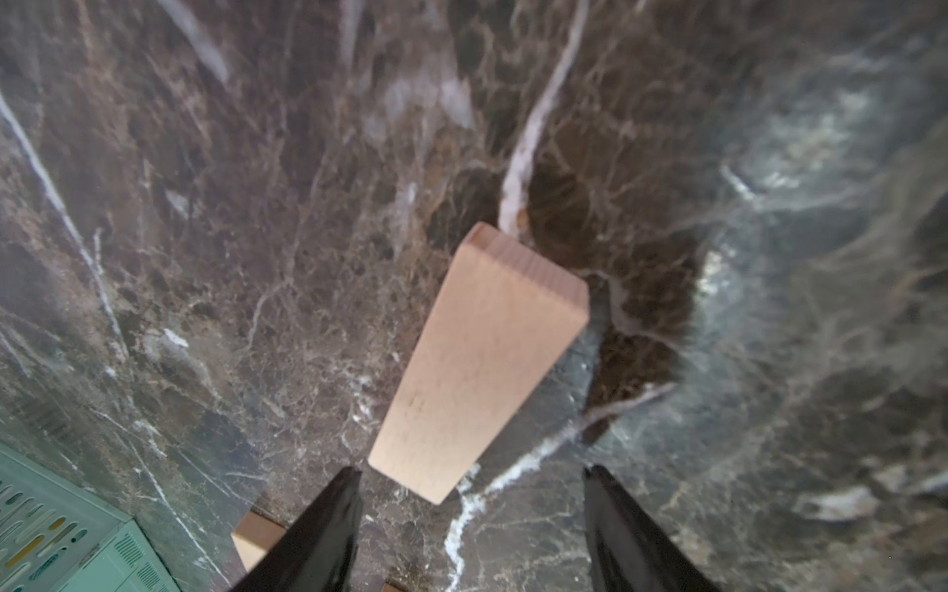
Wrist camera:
would the loose plank be more than 5 centimetres across
Write 1 for yes and 0 for no. 0
